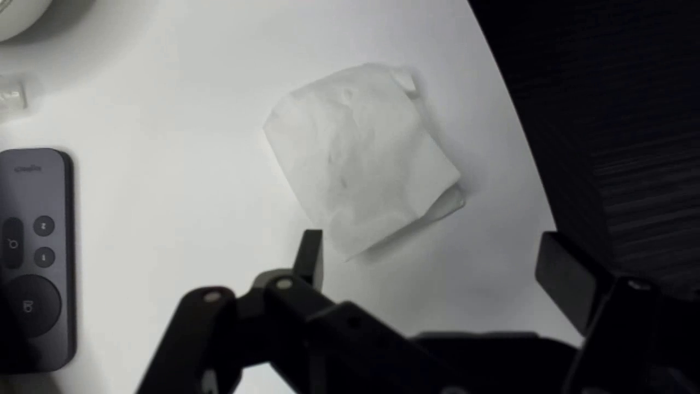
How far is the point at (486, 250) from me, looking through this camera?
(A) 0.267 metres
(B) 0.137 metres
(A) 0.267 metres
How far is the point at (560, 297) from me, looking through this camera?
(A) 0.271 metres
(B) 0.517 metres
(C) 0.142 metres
(C) 0.142 metres
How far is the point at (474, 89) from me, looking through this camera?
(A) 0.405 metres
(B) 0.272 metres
(B) 0.272 metres
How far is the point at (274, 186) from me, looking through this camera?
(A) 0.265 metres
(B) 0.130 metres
(A) 0.265 metres
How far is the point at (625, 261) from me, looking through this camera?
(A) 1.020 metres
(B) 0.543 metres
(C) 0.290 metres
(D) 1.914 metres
(A) 1.020 metres
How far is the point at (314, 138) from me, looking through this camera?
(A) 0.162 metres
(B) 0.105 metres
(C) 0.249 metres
(C) 0.249 metres
